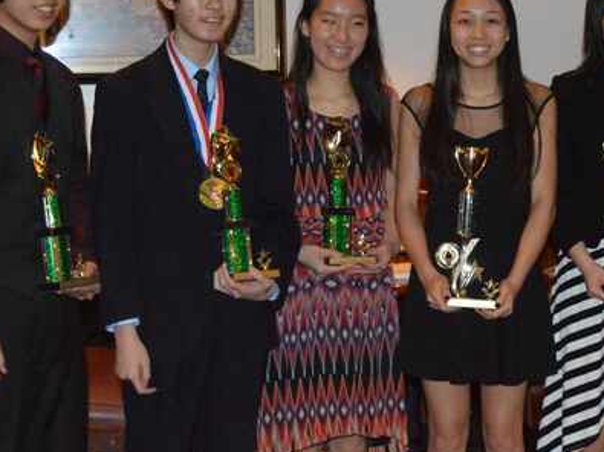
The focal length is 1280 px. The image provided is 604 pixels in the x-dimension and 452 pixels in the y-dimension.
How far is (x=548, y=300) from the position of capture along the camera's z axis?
125 inches

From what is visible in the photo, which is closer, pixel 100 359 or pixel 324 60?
pixel 324 60

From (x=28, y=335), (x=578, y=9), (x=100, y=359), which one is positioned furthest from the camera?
(x=578, y=9)

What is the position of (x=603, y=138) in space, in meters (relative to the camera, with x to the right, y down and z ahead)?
(0.74, -0.22, 3.14)

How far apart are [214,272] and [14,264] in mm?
444

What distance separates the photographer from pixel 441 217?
3.12m

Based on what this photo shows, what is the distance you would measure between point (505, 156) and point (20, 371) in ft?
4.09

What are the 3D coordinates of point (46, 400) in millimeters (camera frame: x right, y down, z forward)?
(-593, 407, 2971)

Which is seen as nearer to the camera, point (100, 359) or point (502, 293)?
point (502, 293)

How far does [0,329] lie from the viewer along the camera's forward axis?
2804 mm

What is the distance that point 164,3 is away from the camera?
2959mm

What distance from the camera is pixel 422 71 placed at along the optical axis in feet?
18.5

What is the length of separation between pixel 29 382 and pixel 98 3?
2.77 metres

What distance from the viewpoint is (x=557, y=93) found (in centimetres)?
318

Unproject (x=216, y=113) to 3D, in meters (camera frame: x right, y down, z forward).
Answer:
(-0.20, -0.26, 2.96)

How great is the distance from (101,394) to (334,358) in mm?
1463

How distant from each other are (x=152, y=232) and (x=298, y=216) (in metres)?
0.41

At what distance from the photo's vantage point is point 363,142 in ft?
10.3

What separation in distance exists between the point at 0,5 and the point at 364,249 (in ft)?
3.35

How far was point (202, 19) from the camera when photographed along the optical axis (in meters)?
2.86

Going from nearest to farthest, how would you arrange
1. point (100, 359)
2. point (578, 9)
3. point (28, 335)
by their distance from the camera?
point (28, 335) → point (100, 359) → point (578, 9)

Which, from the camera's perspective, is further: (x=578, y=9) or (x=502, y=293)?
(x=578, y=9)

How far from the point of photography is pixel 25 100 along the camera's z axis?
9.31 ft
